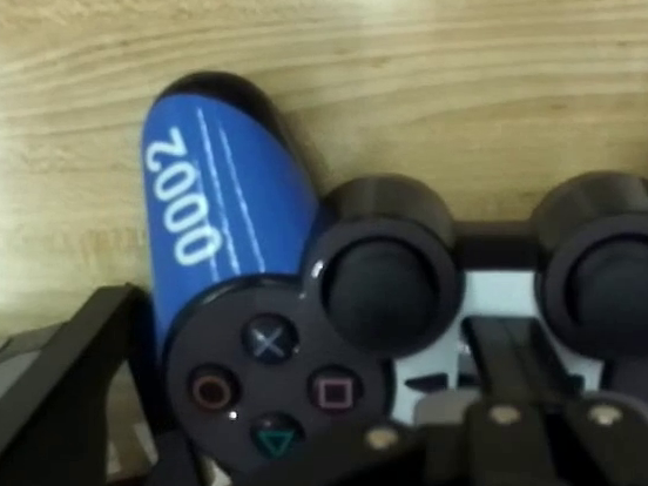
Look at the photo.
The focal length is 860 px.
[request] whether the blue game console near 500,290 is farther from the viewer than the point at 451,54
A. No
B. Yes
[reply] A
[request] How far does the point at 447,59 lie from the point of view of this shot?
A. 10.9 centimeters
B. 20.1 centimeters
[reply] B
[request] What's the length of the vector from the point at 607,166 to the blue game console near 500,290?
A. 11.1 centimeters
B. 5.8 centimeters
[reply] B
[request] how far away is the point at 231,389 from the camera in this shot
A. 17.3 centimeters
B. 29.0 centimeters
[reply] A
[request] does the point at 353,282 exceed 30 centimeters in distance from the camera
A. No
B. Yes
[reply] A
